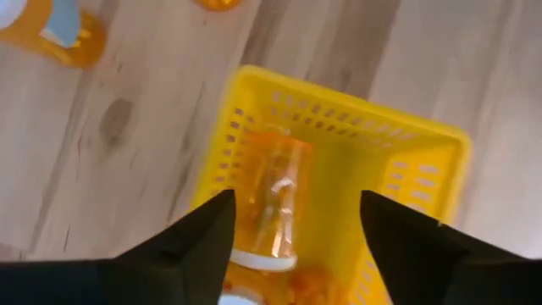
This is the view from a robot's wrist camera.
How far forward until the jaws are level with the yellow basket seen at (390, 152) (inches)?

2.5in

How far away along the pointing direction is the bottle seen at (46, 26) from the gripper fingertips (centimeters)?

5.3cm

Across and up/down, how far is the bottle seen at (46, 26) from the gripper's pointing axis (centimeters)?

Left: 12.6cm, then up: 6.7cm

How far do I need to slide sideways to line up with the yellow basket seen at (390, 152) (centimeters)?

Right: 6.0cm

